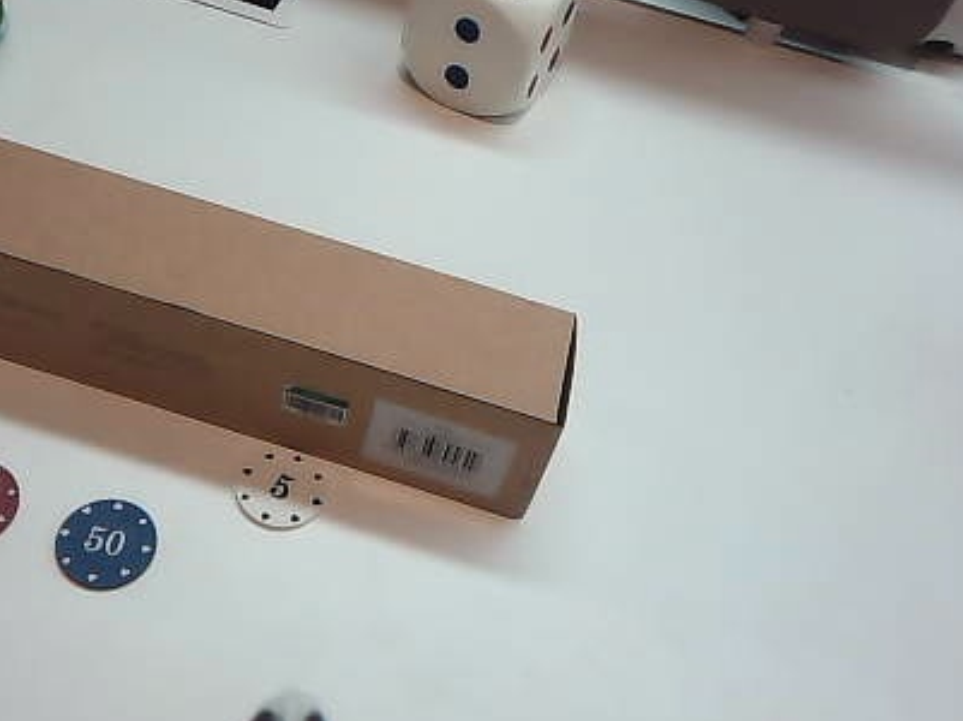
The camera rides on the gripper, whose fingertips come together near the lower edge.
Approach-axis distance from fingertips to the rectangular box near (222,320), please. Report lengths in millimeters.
About 300 millimeters.
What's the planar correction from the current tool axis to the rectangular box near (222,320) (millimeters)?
Left: 65 millimeters, down: 156 millimeters.
